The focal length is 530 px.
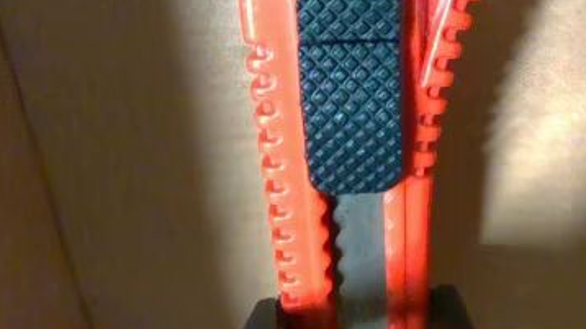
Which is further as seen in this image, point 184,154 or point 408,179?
point 184,154

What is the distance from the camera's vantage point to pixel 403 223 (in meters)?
0.081

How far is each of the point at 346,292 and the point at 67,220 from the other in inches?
2.81

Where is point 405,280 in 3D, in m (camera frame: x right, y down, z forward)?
(0.018, 0.019, 0.085)

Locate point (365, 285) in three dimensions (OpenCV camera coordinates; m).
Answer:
(0.012, 0.020, 0.087)

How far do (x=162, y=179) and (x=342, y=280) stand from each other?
0.167ft

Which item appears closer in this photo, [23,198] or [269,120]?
[269,120]

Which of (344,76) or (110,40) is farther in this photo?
(110,40)

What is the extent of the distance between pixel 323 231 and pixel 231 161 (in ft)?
0.126

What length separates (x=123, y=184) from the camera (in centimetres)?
12.2

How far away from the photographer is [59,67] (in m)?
0.114

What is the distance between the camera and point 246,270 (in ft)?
0.412

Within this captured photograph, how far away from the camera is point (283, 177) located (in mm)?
82

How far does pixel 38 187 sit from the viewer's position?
0.124 metres

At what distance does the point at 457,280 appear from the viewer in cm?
11.8

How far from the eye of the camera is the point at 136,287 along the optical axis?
0.132 m

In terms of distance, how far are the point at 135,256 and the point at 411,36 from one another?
0.282 feet

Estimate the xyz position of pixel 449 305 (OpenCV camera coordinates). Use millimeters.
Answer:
(25, 23, 84)

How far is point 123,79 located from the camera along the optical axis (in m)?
0.113

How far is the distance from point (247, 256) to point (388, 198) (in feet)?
0.172
